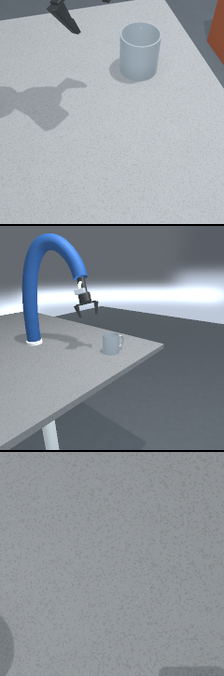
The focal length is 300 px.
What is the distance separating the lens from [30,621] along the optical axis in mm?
286

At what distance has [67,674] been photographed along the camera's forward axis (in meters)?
0.277

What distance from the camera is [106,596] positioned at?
0.975 ft

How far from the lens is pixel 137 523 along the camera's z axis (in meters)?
0.315

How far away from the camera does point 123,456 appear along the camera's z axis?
331 mm

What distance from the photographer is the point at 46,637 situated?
284 mm
